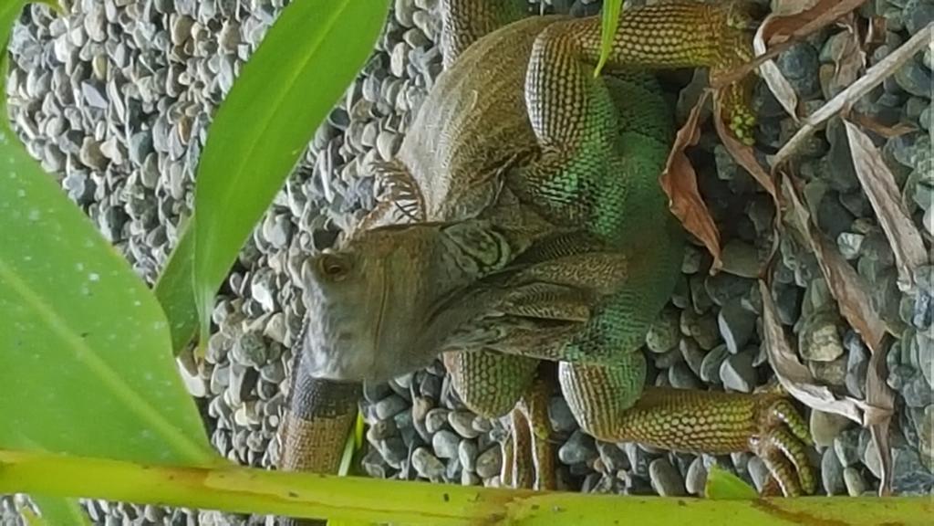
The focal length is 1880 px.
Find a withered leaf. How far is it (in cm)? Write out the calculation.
Position in the image: (689, 187)
Edges: (694, 105), (710, 269)
Apparent span = sqrt((710 - 694)^2 + (269 - 105)^2) = 165 px
Real span ≈ 6.7 cm
Depth = focal length * real span / apparent span = 1880 * 6.7 / 165 = 76.3 cm
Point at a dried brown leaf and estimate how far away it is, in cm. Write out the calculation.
Position in the image: (861, 323)
Edges: (785, 177), (889, 491)
Apparent span = sqrt((889 - 785)^2 + (491 - 177)^2) = 331 px
Real span ≈ 12.7 cm
Depth = focal length * real span / apparent span = 1880 * 12.7 / 331 = 72.1 cm
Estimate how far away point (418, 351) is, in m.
0.665
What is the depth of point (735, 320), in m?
0.805
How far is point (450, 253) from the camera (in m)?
0.688
